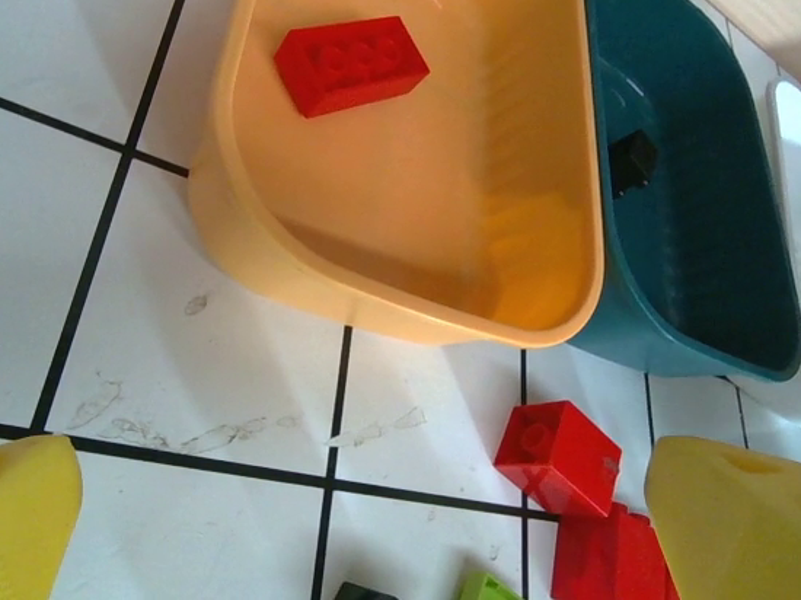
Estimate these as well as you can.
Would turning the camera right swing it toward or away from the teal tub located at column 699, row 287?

Toward.

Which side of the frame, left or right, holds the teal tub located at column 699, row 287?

Right.

